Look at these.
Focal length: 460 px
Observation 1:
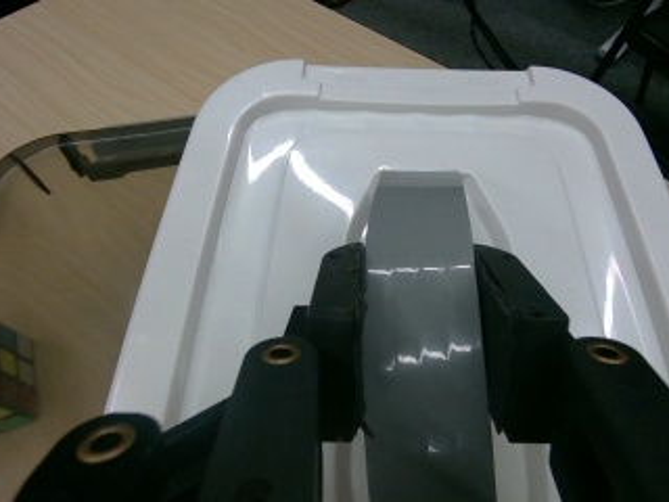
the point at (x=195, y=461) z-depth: 6.6 cm.
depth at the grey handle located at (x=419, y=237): 10.5 cm.
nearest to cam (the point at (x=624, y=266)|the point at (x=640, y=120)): The point at (x=624, y=266).
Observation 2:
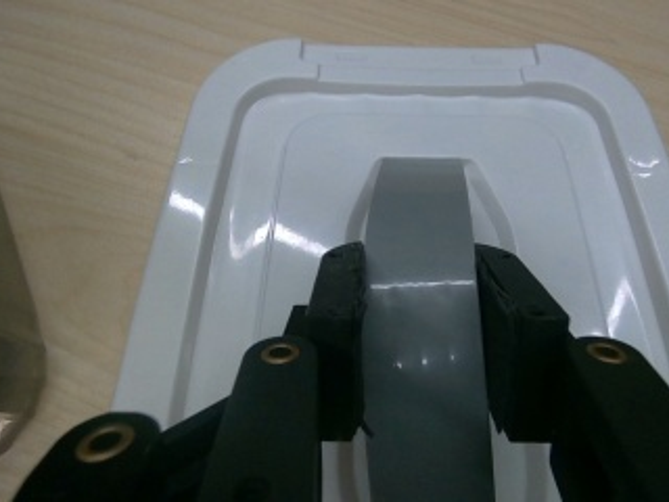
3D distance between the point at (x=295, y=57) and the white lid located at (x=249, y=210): 6.6 cm.
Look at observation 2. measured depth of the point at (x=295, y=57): 18.0 cm.
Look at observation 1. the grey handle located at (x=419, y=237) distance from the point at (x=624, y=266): 11.5 cm.
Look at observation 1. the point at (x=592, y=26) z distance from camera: 155.8 cm.
